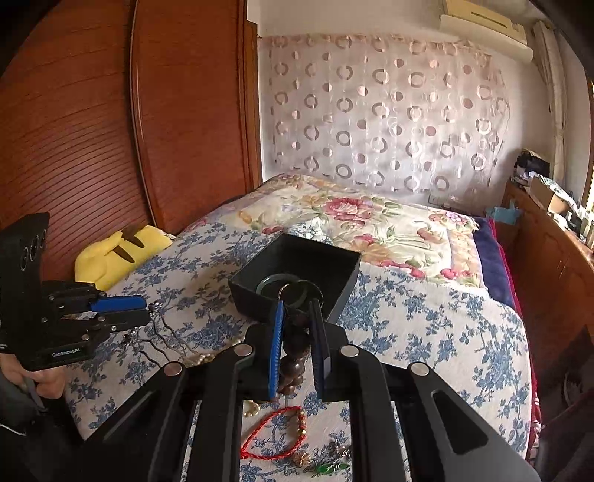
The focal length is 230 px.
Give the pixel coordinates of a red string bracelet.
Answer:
(274, 434)

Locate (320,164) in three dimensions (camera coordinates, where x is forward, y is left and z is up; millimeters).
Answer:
(2130, -242, 840)

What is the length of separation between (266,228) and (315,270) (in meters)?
0.712

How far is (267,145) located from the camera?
2248 millimetres

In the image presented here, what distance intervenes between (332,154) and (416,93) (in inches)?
39.39

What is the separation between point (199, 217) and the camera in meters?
1.138

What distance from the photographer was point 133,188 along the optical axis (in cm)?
75.5

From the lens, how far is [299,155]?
85.56 inches

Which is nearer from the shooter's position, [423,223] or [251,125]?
[423,223]

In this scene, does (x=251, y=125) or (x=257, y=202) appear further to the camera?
(x=251, y=125)

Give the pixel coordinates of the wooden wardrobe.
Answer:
(111, 129)

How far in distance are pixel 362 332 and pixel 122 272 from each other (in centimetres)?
66.4

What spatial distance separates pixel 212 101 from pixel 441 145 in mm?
1771

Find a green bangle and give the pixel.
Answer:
[281, 287]

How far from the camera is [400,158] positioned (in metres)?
1.755

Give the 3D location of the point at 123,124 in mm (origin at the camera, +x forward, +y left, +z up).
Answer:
(605, 683, 499)

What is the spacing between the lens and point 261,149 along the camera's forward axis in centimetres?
229.8

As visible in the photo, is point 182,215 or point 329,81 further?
point 329,81

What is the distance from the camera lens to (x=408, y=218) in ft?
3.679

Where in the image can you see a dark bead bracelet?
(294,352)

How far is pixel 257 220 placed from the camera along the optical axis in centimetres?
105.1
